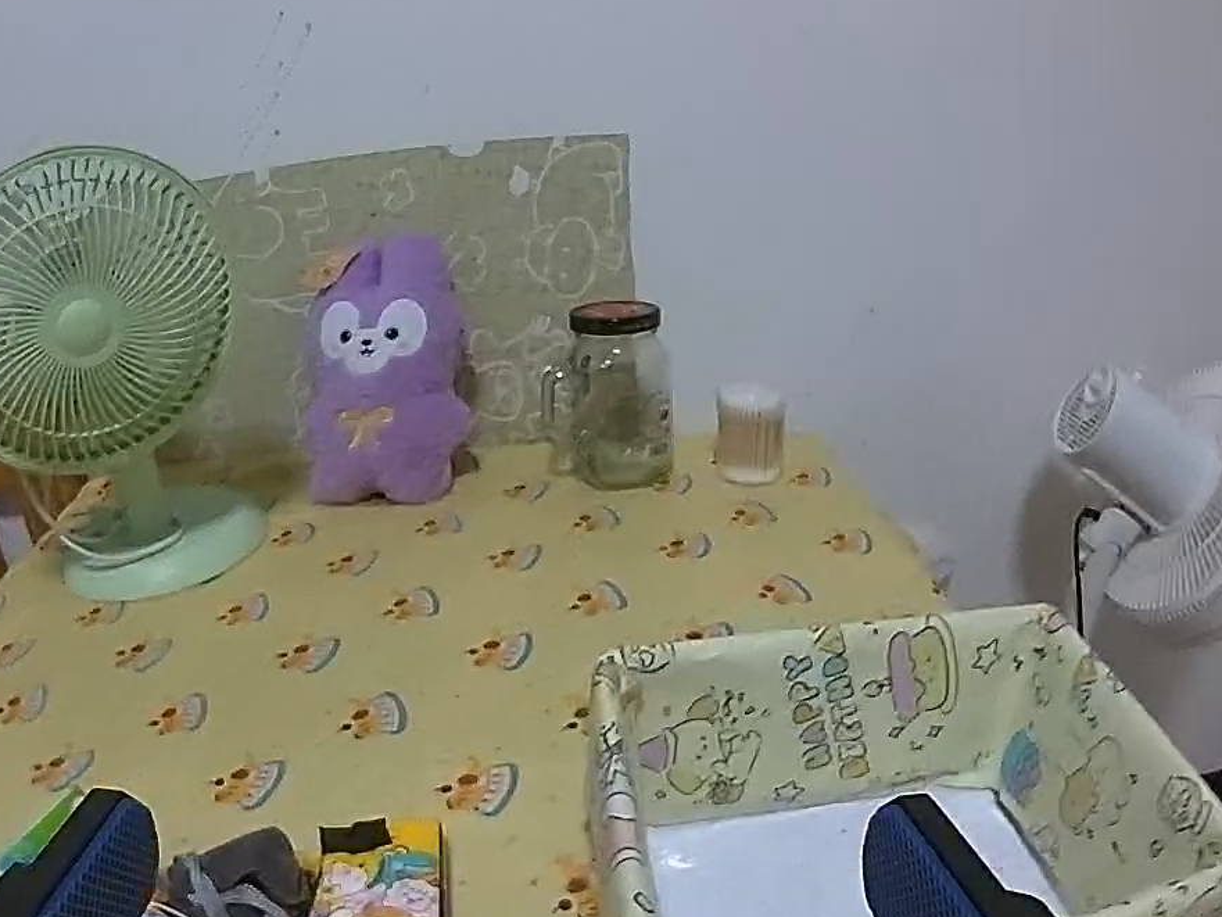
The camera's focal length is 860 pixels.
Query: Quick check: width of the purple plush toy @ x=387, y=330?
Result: 12.1 cm
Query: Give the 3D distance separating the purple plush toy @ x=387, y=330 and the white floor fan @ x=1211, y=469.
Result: 74.3 cm
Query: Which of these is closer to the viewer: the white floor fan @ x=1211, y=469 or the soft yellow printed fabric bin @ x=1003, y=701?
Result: the soft yellow printed fabric bin
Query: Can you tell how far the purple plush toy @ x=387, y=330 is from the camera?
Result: 66.2 cm
